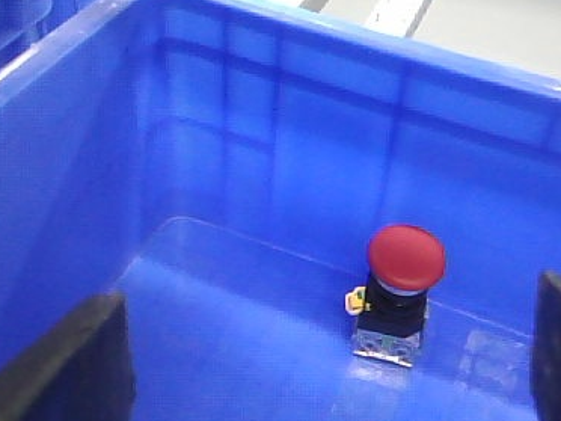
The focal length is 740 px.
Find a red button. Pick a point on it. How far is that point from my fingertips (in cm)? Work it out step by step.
Where the fingertips would meet: at (331, 339), depth ~ 11.7 cm
Red button: at (406, 255), depth ~ 34.7 cm
Ahead = object depth - fingertip depth = 34.7 - 11.7 = 23.0 cm
Right of the fingertips ~ 3.7 cm
Down from the fingertips ~ 2.3 cm
Straight-line distance = sqrt(ahead**2 + right**2 + down**2) = sqrt(23.0**2 + 3.7**2 + 2.3**2) = 23.4 cm
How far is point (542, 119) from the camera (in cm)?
32.3
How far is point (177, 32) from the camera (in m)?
0.37
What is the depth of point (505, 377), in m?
0.38
